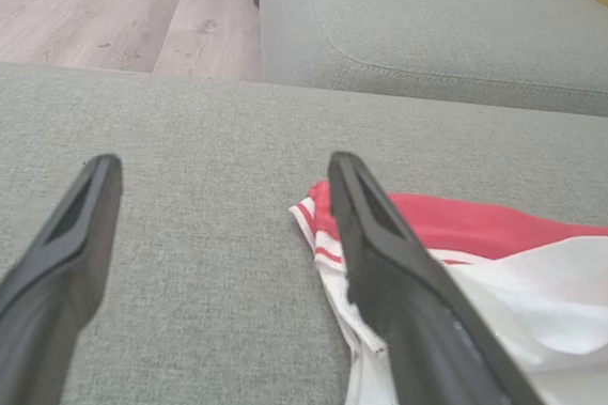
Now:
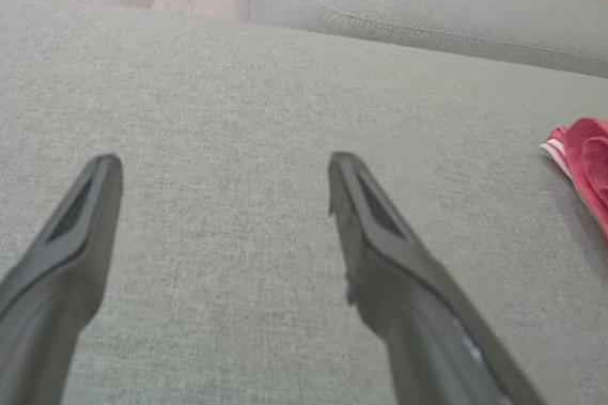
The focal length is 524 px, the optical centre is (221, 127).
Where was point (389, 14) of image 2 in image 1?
[413, 61]
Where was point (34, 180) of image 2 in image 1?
hidden
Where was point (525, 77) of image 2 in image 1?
[573, 135]
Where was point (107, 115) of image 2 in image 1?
[139, 224]
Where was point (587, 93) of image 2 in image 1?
out of view
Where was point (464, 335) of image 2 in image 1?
on the gripper
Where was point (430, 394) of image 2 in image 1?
on the gripper
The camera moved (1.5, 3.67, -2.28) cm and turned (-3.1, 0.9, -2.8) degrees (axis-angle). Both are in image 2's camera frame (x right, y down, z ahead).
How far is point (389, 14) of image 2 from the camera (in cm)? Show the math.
In image 1: (413, 61)
Lens distortion: small
Without the rotation = (413, 61) rotated by (3.1, -0.9, 2.8) degrees = (409, 42)
Shift in y = 42 - 14 = 28 px
Pixels from centre = 42 - 127 = -85 px
Depth = (focal length * move down - pixels from centre * move ahead) / shift = (524 * 3.67 - (-85) * (-2.28)) / 28 = (1923.08 - 193.8) / 28 = 1729.28 / 28 = 61.8 cm
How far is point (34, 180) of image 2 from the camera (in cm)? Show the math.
In image 1: hidden, so can't triangulate
Depth by eye: about 22.8 cm
